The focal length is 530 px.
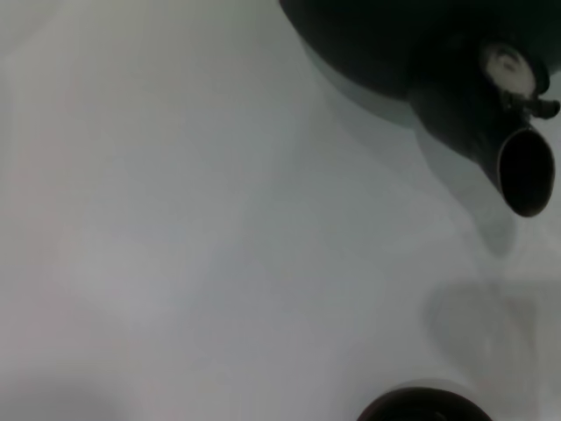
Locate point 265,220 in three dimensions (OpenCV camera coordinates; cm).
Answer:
(-0.8, 0.3, 19.8)

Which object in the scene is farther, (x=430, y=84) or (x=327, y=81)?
(x=327, y=81)

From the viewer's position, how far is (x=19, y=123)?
0.198 metres

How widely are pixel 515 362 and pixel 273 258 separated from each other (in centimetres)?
9.5

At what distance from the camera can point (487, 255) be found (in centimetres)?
20.0

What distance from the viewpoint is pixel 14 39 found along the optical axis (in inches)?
8.01

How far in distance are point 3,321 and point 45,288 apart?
17 millimetres

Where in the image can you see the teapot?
(377, 45)

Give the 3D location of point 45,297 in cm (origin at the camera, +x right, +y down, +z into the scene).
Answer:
(-8.4, 3.0, 18.8)

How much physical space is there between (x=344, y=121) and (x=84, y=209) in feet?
0.336

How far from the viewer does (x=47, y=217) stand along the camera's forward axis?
0.192m

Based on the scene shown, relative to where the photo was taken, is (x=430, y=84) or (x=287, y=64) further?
(x=287, y=64)

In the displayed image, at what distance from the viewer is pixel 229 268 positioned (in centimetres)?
19.4

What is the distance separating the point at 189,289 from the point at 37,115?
8.6 cm

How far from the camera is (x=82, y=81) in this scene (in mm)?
202

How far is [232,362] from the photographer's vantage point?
18.8 centimetres

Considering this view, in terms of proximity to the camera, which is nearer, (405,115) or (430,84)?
(430,84)

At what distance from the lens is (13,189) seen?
0.635 ft
